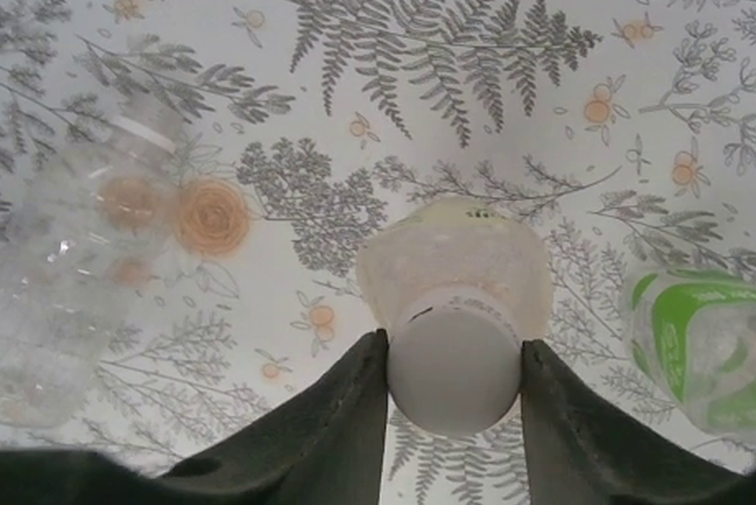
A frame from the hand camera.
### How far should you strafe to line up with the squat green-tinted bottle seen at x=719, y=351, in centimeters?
My estimate is 10.1 cm right.

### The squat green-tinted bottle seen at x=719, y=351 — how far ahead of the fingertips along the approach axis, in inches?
That'd be 2.2 in.

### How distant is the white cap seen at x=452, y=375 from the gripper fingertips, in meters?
My estimate: 0.009 m.

